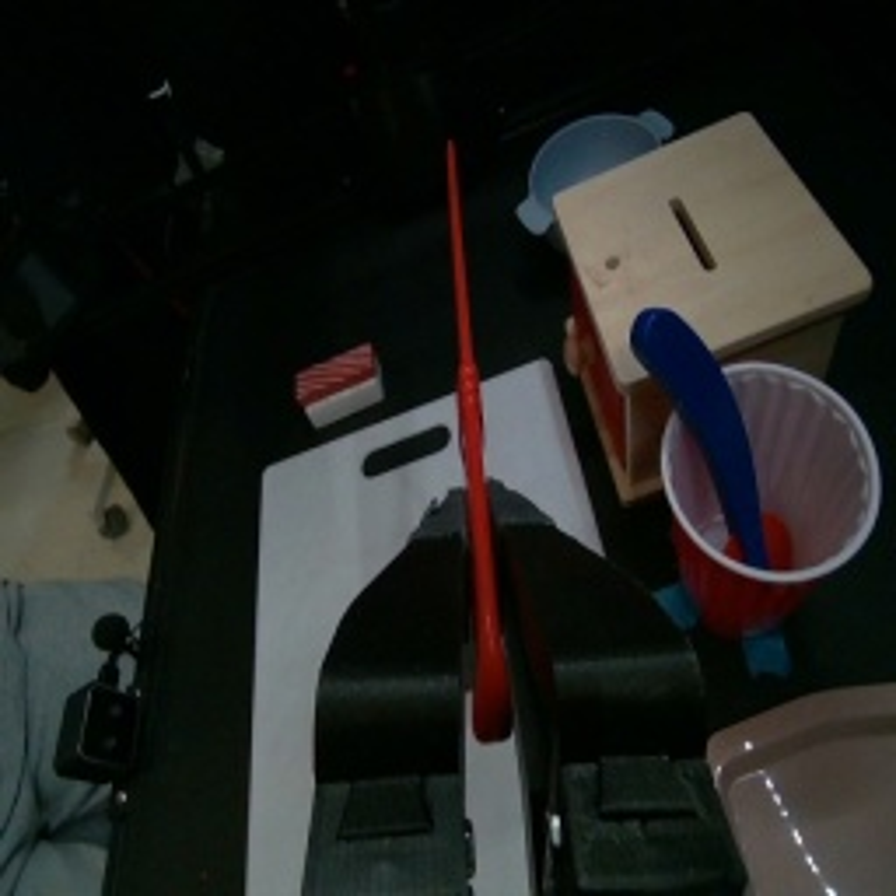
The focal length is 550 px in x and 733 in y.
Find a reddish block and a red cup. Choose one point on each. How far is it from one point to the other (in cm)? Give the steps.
Reddish block: pixel (337, 379), depth ≈ 48.8 cm
Red cup: pixel (761, 491), depth ≈ 33.5 cm
Difference in the image plane ≈ 29.8 cm
Depth difference = 48.8 − 33.5 = 15.3 cm
Total distance = √(difference in the image plane² + depth difference²) = √(29.8² + 15.3²) = 33.5 cm
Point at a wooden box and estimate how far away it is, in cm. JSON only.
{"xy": [719, 246], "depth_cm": 34.4}
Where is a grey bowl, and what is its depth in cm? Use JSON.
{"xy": [593, 159], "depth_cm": 53.7}
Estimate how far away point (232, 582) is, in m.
0.454
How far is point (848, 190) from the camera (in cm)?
48.6
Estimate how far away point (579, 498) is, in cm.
40.7
